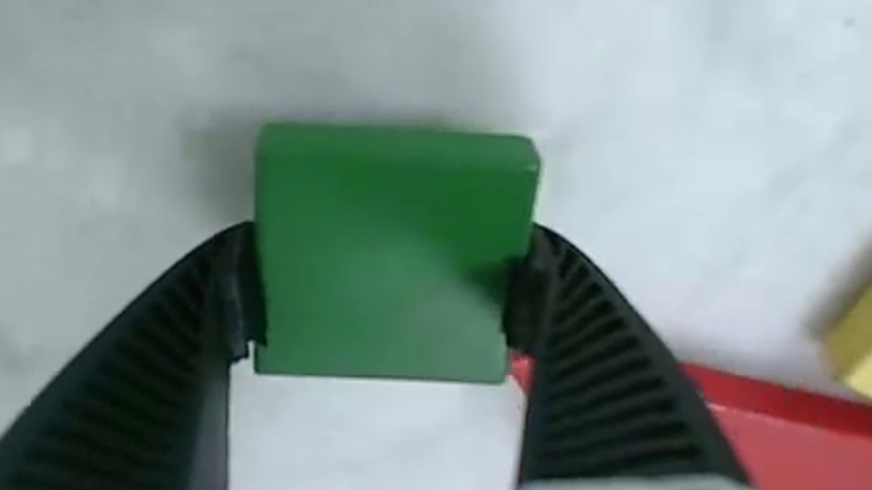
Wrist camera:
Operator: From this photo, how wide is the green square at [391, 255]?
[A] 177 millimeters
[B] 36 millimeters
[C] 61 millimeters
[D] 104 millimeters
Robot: [B] 36 millimeters
